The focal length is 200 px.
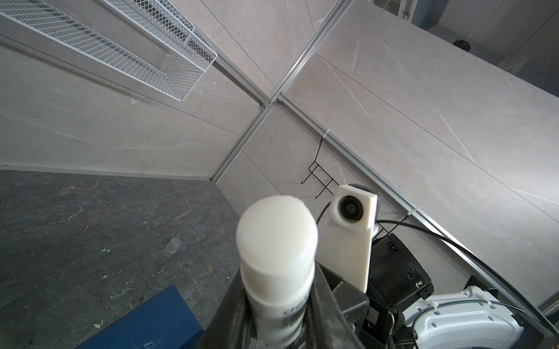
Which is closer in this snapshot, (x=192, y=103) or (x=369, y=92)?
(x=192, y=103)

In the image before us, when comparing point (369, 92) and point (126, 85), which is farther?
point (369, 92)

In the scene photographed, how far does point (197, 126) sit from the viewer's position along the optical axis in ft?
2.231

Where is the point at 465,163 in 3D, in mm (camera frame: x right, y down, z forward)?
(569, -5, 597)

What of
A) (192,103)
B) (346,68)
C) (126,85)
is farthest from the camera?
(346,68)

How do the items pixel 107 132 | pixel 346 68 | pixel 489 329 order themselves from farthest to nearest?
1. pixel 346 68
2. pixel 107 132
3. pixel 489 329

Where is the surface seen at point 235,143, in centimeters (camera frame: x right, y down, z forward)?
(-19.8, -9.5, 89.9)

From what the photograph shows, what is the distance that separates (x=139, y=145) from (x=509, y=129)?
107.6 cm

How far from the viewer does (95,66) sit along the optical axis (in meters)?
0.399

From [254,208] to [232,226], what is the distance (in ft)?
2.378

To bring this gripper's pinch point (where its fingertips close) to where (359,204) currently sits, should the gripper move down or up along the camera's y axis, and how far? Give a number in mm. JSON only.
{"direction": "up", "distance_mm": 20}

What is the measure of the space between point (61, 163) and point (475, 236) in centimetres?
110.3

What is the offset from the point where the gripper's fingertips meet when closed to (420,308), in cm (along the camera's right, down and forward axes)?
(19.5, 13.4, 17.4)

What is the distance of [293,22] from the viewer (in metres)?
0.688

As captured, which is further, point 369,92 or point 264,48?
point 369,92

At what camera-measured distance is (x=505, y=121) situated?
1.868 feet

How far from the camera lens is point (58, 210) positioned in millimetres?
382

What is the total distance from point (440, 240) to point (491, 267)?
0.414 ft

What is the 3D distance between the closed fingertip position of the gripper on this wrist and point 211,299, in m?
0.471

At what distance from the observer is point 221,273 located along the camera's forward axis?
0.538m

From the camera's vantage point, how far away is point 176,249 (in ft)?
1.603

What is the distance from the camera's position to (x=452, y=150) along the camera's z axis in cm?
61.3

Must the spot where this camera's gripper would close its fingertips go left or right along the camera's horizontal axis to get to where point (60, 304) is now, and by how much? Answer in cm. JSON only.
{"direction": "left", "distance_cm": 32.6}

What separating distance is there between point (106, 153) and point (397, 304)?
2.237 ft

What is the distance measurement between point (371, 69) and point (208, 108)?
0.612m

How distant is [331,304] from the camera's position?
0.227 feet

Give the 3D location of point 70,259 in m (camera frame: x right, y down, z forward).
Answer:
(-0.362, 0.154, 0.339)
